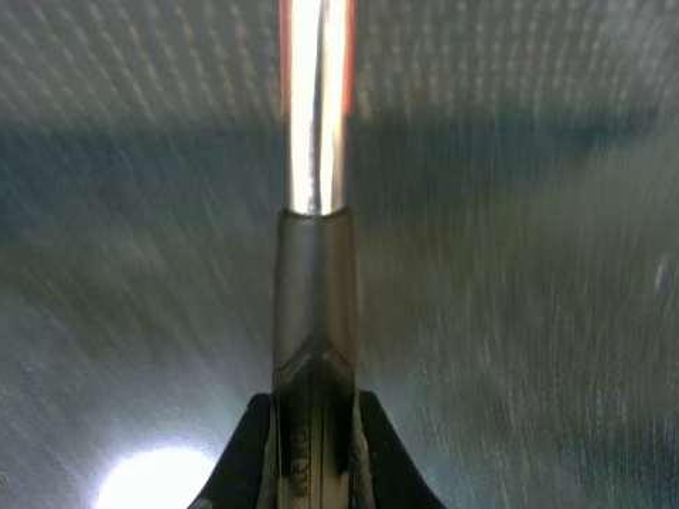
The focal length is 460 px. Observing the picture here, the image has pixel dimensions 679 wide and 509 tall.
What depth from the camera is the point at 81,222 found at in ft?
0.738

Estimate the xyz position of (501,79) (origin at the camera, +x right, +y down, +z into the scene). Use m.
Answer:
(0.079, -0.086, 0.234)

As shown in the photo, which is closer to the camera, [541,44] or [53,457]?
[53,457]

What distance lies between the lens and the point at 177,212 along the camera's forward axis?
0.228 meters

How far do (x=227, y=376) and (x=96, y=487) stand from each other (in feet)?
0.261

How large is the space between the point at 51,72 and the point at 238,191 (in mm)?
117

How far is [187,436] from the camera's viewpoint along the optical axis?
216 mm

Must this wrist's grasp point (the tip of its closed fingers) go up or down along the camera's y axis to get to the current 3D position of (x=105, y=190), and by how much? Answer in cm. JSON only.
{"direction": "up", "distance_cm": 6.4}

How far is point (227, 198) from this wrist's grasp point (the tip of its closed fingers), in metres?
0.151

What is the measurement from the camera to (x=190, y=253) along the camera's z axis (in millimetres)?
226

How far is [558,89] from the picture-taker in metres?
0.232

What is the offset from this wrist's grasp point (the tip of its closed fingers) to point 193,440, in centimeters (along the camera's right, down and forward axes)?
(-6.4, 5.7, 11.7)

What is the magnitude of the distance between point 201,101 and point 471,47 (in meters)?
0.136

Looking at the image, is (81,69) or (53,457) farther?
(81,69)

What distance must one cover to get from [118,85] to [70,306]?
0.377 ft

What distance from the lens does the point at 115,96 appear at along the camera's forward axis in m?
0.232

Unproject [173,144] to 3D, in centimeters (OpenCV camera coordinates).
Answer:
(-8.4, -5.6, 23.0)

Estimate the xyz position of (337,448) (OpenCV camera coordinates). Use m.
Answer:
(-0.001, 0.039, 0.092)

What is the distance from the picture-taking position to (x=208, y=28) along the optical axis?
0.720 feet

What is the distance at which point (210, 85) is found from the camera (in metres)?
0.226

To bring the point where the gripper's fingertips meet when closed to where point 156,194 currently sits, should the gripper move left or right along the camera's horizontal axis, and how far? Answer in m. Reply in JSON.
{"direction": "left", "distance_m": 0.087}

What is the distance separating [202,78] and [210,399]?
157 mm

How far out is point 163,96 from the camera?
23.1cm

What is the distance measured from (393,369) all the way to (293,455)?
14.0 centimetres
